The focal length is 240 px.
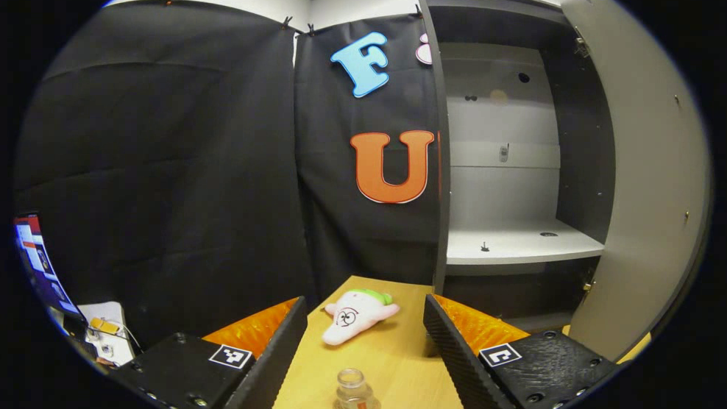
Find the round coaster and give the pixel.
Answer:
(374, 408)

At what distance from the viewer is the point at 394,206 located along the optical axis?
2.781 feet

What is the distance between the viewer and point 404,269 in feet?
2.853

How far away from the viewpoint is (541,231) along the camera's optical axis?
0.403 m

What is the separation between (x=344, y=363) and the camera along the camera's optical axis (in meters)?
0.431

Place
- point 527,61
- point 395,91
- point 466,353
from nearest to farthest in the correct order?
point 466,353 < point 527,61 < point 395,91

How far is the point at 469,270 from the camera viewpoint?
0.586m

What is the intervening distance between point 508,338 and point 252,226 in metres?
0.876

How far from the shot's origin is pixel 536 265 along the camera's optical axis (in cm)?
51.1

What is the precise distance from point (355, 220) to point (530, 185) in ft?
2.101

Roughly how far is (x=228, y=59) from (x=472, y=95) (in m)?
0.851

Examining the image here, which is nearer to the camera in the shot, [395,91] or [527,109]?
[527,109]

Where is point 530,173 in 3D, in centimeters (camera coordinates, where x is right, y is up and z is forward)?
(43.1, 8.7, 48.7)

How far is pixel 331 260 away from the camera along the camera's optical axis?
39.41 inches

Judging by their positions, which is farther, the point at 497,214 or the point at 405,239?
the point at 405,239

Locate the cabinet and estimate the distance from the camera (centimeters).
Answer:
(516, 151), 49.0 centimeters

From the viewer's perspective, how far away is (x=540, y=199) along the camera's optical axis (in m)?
0.488

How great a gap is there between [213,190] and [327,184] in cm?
44.6

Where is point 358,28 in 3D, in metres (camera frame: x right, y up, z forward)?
(-0.031, 0.877, 0.743)
